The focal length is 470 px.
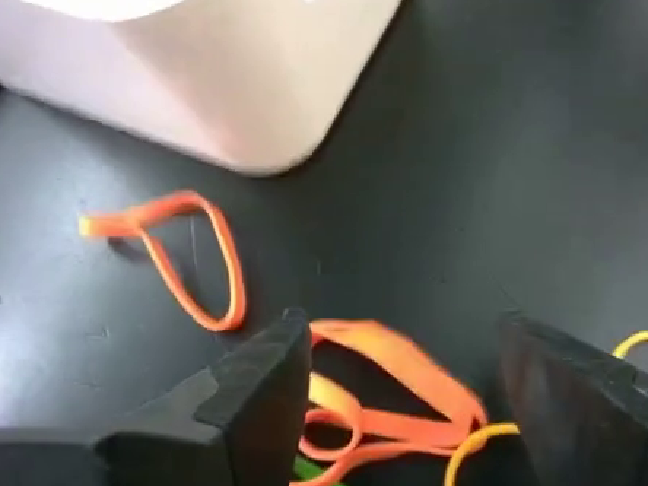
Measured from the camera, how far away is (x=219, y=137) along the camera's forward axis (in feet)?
0.499

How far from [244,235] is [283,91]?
5.3 cm

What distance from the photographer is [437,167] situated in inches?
6.22

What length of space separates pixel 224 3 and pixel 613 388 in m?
0.105

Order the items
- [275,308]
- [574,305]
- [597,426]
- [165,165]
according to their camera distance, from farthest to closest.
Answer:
[165,165] > [275,308] > [574,305] > [597,426]

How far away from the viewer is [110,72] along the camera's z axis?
13.9 centimetres

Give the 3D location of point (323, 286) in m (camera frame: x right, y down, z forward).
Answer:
(0.000, 0.014, 0.153)

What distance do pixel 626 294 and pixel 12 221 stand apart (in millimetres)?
225

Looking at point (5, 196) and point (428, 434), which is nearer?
point (428, 434)

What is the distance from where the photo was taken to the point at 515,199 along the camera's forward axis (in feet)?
0.479

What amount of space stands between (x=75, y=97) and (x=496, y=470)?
0.194 metres

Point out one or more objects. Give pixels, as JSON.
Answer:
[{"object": "orange band", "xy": [381, 388]}]

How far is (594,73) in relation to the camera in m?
0.155

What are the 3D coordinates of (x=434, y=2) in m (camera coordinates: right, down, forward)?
(0.045, -0.097, 0.187)

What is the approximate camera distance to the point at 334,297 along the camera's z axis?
15.0cm

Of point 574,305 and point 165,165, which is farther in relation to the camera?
point 165,165

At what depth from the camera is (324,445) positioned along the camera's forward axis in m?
0.133

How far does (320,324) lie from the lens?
0.147m
